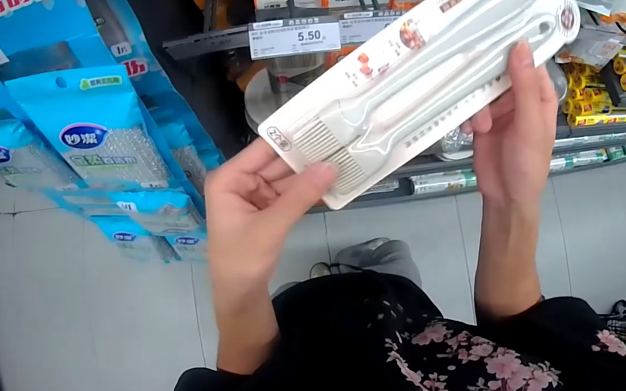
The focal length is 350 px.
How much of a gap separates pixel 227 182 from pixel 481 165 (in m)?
0.20

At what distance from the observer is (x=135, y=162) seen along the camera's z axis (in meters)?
0.26

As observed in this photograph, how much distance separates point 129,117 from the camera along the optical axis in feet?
0.68

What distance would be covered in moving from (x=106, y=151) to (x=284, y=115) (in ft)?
0.48

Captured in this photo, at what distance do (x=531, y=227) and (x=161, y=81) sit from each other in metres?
0.33

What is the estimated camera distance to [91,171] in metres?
0.27

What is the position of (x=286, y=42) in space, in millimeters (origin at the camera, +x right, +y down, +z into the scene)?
(-31, -168, 357)

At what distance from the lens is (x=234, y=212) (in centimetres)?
22.2

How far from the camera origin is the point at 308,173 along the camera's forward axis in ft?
0.70

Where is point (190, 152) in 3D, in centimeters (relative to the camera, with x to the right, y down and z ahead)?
(-13.0, -4.4, 35.1)

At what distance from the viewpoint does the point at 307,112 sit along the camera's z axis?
215mm

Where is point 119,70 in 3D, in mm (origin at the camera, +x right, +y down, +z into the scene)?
(-118, -72, 175)

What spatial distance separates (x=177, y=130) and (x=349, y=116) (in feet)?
0.64

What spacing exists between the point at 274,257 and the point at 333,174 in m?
0.07

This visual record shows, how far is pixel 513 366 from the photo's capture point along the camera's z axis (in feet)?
0.66

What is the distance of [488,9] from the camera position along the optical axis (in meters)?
0.18

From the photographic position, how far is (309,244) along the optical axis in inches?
55.49
